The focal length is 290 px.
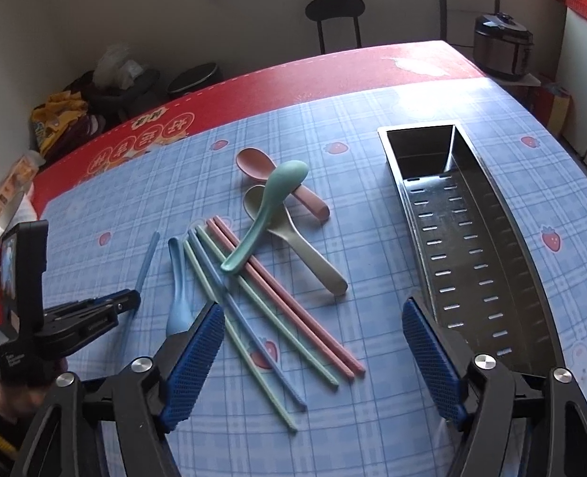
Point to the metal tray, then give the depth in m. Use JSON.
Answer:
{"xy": [468, 240], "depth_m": 0.235}

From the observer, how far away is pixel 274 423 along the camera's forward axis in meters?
0.193

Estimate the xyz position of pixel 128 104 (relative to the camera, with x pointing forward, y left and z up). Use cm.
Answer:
(96.1, 67.6, 53.6)

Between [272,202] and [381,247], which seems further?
[272,202]

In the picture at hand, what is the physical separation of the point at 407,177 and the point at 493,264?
0.131m

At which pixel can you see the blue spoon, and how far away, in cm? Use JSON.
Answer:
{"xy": [179, 292], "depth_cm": 27.9}

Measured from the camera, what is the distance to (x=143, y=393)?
67mm

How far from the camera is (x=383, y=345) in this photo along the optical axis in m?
0.209

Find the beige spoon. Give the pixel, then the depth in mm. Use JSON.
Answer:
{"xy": [302, 250], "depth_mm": 255}

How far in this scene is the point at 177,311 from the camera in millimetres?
264

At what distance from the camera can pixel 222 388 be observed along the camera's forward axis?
8.63 inches

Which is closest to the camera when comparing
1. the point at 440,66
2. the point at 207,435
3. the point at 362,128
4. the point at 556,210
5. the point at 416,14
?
the point at 207,435

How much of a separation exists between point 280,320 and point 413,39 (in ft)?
4.697

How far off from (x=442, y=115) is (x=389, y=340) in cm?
31.5

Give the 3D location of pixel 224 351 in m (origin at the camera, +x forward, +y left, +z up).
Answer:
(0.238, 0.061, -0.098)

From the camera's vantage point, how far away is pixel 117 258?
1.114 feet

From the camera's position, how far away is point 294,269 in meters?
0.268

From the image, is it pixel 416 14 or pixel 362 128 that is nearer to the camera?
pixel 362 128

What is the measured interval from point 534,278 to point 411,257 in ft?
0.366

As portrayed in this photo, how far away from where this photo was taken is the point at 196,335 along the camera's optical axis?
0.096 meters
